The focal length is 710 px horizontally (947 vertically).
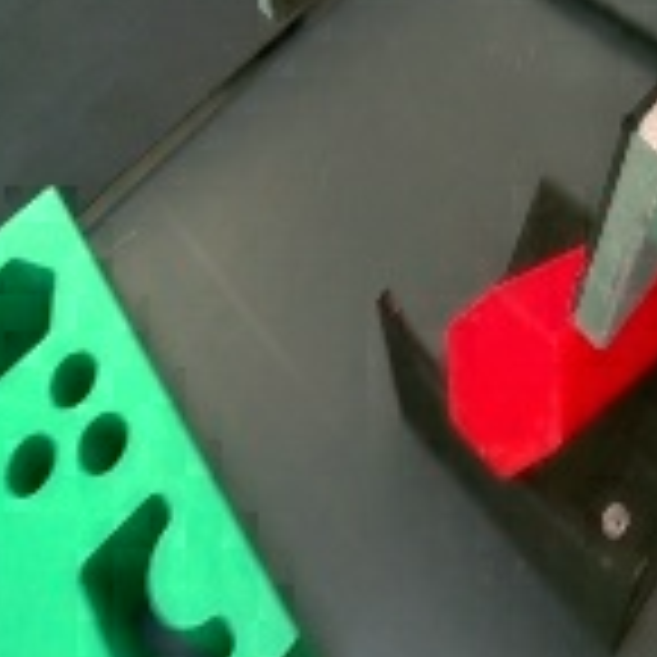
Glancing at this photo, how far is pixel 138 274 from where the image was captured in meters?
0.409

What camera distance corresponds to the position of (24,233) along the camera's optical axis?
14.55 inches

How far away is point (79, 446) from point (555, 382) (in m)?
0.198

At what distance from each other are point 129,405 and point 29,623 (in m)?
0.072

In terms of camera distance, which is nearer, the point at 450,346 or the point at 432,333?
the point at 450,346

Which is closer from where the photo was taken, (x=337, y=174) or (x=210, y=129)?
(x=337, y=174)

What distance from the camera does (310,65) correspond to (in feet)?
1.479

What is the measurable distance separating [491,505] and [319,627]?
3.24 inches

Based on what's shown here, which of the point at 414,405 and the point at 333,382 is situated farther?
the point at 333,382

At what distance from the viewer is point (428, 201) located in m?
0.386

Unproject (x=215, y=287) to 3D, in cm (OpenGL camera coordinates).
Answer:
(-6.1, 1.7, -39.4)

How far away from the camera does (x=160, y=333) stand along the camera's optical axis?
389mm

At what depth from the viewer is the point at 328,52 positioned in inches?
17.82

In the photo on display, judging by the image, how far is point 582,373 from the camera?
0.236m

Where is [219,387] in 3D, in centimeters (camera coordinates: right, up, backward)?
(-5.4, -2.2, -36.7)

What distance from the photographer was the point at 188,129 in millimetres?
447

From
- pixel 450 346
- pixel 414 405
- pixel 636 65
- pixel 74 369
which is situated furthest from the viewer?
pixel 636 65

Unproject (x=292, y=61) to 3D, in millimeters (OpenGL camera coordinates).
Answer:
(-23, 130, -456)

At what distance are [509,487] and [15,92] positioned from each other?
0.320m

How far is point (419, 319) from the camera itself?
0.357 meters

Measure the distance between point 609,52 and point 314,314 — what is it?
212 millimetres

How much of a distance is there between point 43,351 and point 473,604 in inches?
8.22

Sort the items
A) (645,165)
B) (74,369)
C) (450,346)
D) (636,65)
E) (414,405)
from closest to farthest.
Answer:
(645,165) → (450,346) → (414,405) → (74,369) → (636,65)
